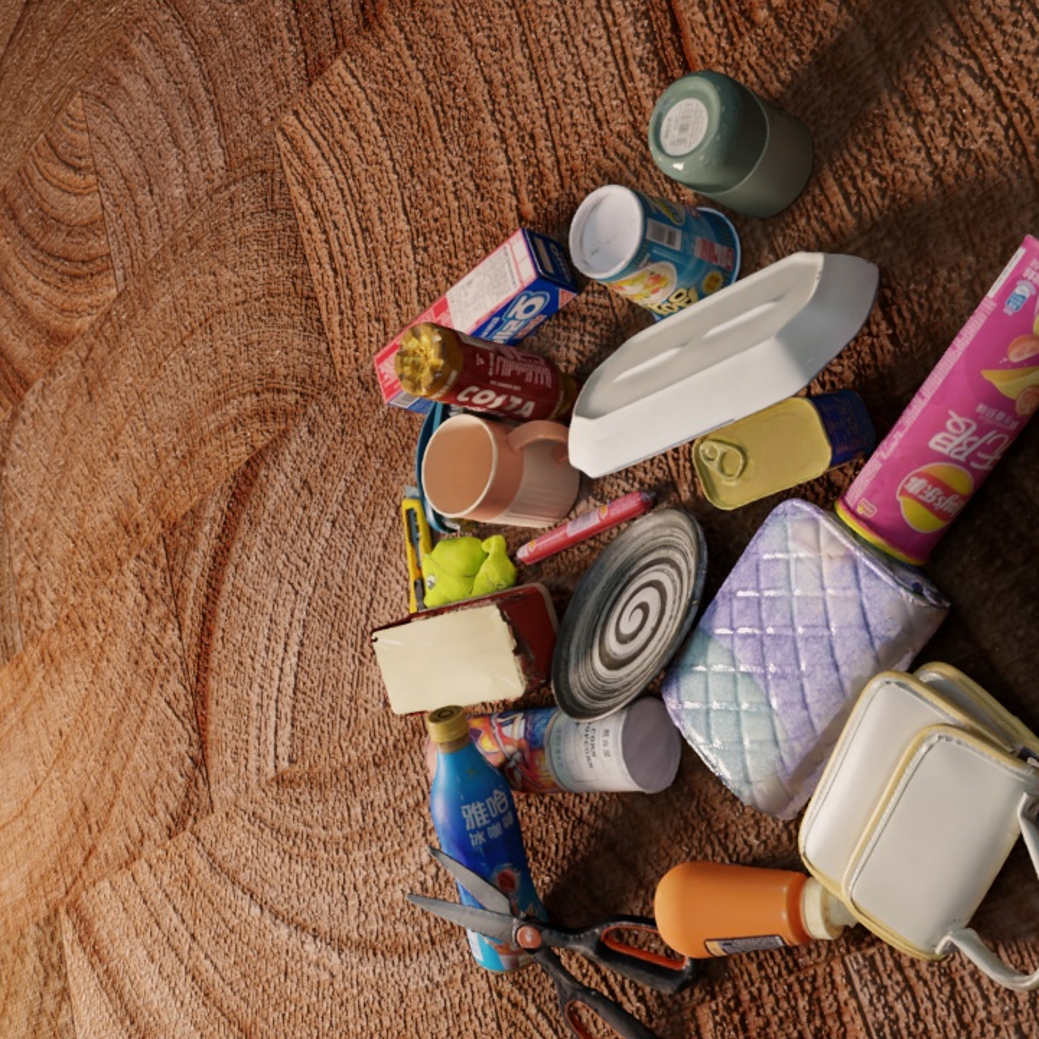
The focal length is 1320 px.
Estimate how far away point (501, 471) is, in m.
1.038
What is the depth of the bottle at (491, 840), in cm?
102.6
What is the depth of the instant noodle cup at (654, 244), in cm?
100.8
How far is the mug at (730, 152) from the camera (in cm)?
98.0
